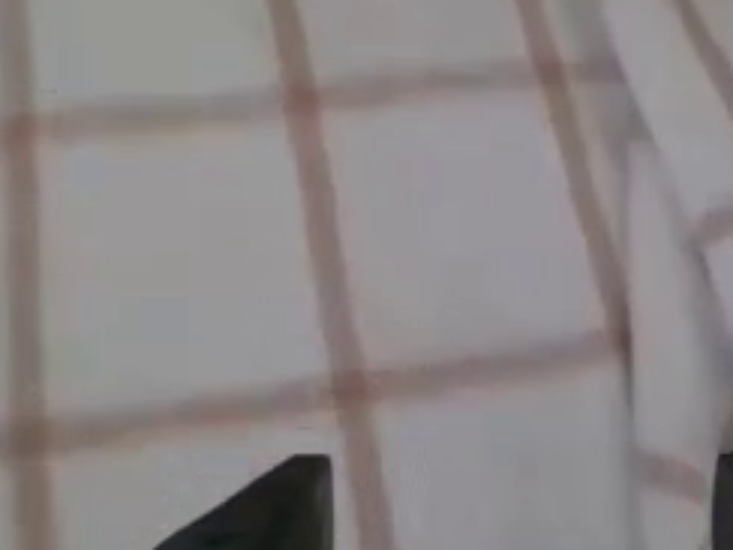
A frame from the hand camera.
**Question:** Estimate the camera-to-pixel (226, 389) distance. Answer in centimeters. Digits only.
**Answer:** 18.2

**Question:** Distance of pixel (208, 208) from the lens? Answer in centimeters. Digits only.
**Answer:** 19.9

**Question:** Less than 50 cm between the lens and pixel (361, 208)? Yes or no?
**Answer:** yes

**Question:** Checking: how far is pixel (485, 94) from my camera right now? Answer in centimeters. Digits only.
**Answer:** 21.7

